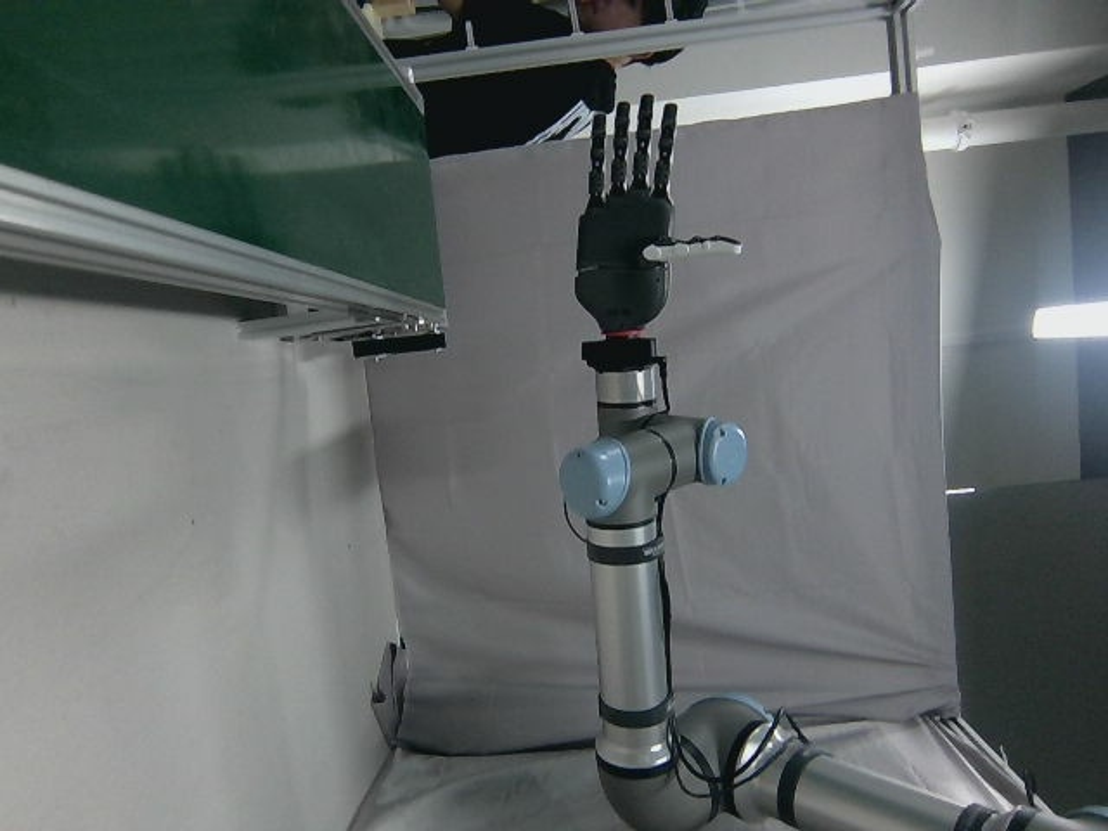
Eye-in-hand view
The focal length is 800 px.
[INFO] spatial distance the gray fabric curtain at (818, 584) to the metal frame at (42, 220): 126.0 cm
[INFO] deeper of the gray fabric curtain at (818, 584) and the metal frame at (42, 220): the gray fabric curtain
